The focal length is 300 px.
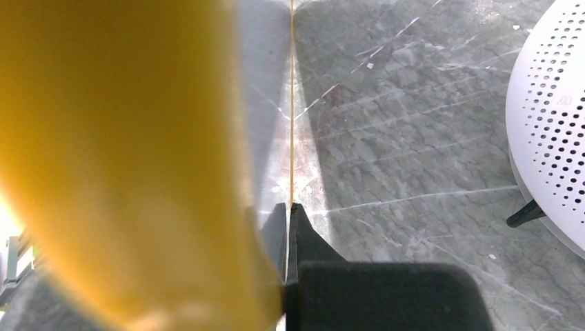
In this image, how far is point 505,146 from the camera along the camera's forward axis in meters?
0.226

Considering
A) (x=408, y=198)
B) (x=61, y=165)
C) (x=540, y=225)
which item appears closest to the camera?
(x=61, y=165)

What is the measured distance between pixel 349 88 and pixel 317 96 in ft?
0.130

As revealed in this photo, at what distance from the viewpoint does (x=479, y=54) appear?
248 millimetres

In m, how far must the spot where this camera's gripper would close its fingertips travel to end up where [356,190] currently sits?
0.156

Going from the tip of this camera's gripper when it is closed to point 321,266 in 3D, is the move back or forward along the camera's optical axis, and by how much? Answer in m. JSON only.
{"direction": "back", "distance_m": 0.114}

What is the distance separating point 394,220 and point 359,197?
0.130 feet

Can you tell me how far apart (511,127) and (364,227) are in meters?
0.150

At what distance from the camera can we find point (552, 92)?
6.32 inches

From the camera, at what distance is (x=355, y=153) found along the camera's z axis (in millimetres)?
299

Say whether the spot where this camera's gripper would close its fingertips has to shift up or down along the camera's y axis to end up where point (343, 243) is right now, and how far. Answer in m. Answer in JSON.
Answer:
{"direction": "down", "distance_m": 0.058}

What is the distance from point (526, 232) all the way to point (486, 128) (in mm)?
82

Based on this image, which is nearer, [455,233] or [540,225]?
[540,225]

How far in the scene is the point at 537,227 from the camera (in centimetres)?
20.7

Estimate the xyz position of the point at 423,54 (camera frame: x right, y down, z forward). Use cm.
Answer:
(11.7, -10.1, 27.5)

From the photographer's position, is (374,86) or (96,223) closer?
(96,223)

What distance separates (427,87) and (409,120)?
0.033 meters

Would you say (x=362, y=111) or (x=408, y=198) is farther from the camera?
(x=362, y=111)

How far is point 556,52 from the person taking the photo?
163 millimetres

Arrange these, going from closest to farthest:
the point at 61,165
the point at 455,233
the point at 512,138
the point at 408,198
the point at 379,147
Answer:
the point at 61,165, the point at 512,138, the point at 455,233, the point at 408,198, the point at 379,147

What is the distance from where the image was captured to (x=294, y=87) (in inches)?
14.35

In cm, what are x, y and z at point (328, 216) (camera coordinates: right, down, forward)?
(3.1, 5.3, 30.5)

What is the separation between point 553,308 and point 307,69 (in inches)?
12.06

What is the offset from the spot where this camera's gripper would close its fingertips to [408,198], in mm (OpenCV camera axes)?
(102, 12, 112)

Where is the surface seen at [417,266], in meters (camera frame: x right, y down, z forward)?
(0.014, 0.012, 0.035)

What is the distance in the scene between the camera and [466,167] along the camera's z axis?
0.239 meters

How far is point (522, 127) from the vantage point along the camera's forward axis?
165 mm
